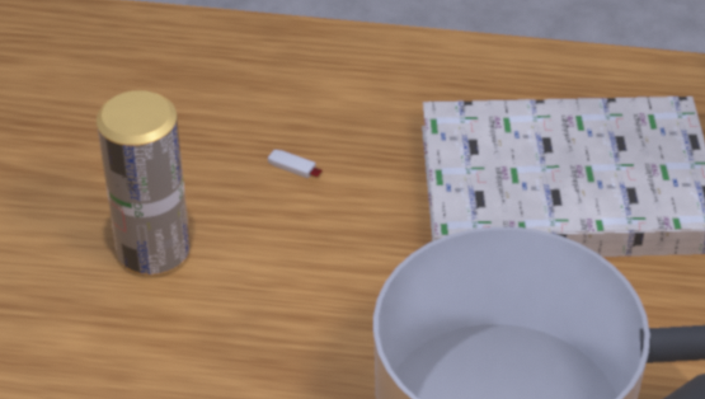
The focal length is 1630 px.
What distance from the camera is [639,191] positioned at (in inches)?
46.50

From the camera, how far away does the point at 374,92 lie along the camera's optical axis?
1299 mm

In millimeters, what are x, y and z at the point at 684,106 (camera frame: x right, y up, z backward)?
(255, 72, -1247)

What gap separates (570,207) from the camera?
46.03 inches

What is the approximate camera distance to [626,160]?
120.4cm

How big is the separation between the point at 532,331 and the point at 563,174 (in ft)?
0.451

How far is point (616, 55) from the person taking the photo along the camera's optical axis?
1331 mm

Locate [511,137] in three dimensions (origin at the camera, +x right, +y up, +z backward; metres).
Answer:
(0.120, 0.046, -1.222)

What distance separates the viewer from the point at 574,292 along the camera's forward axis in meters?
1.074

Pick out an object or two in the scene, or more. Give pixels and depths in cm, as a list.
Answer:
- pot (541,360): 109.7 cm
- plug (294,164): 123.0 cm
- can (144,181): 108.8 cm
- book (576,172): 119.6 cm

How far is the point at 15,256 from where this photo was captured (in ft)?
3.846

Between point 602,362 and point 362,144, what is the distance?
27.9 centimetres

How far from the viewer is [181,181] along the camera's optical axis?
1117 millimetres
